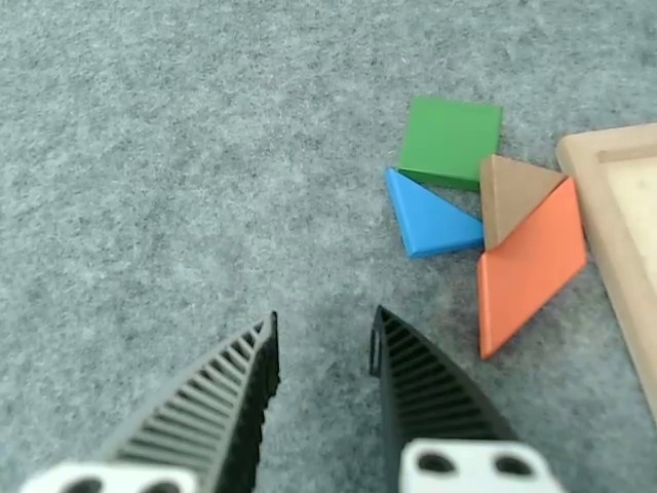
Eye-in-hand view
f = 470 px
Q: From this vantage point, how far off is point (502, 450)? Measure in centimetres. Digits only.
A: 7.4
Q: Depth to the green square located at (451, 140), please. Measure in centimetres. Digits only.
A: 16.8
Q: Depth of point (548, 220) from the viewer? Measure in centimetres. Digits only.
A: 14.9
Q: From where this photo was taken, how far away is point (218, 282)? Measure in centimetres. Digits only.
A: 15.5
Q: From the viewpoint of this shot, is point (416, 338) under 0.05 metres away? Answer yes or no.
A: no
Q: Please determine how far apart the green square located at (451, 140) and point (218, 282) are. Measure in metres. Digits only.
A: 0.096
